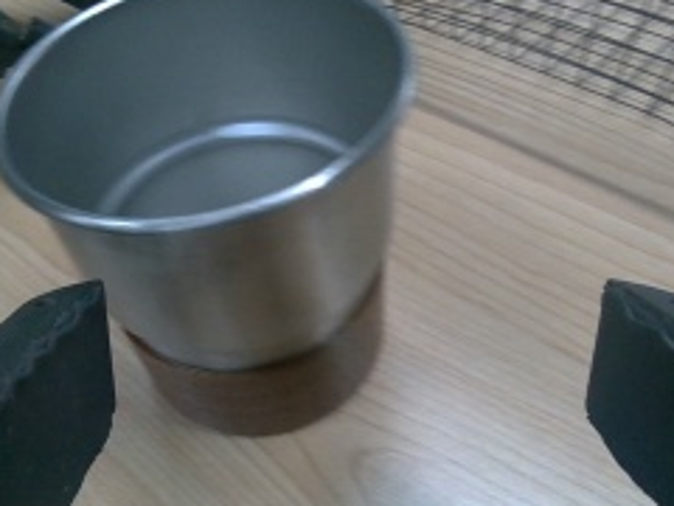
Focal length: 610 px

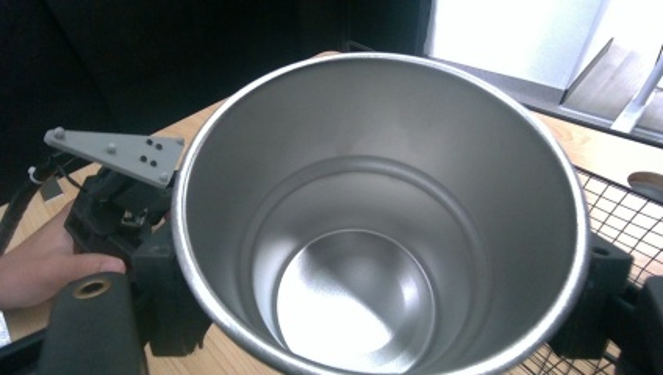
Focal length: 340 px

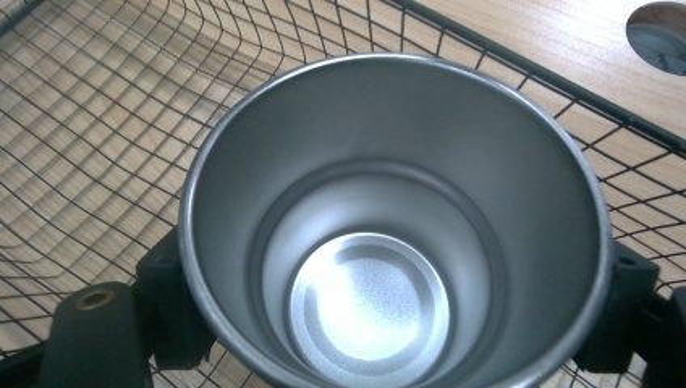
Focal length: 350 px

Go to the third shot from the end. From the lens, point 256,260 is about 9.7 centimeters away.
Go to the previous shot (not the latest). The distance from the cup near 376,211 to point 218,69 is 131.3 centimeters.
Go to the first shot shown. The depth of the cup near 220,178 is 14.6 centimeters.
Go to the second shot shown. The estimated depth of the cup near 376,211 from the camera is 13.3 centimeters.
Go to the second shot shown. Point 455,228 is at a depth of 10.9 centimeters.
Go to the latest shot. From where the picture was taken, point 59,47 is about 19.9 centimeters away.
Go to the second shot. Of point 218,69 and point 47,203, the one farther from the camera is point 218,69.
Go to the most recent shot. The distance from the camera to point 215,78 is 18.8 centimeters.
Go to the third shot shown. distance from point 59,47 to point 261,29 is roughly 11.6 centimeters
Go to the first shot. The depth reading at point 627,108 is 22.6 centimeters.
